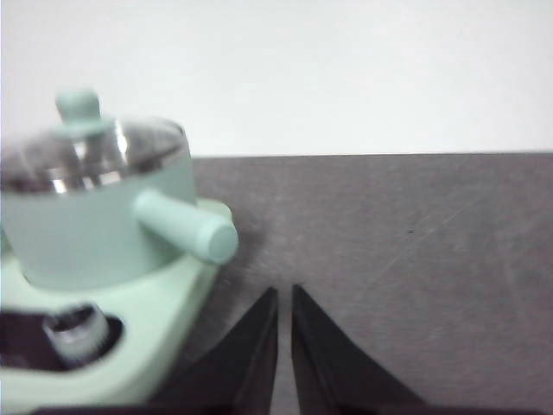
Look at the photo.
Moving straight along its axis, the tool tip reaches the level of the lid at pixel (92, 150) after 19.9 centimetres.
Seen from the wrist camera, the lid at pixel (92, 150) is offset from the fingertips by 15.0 centimetres left.
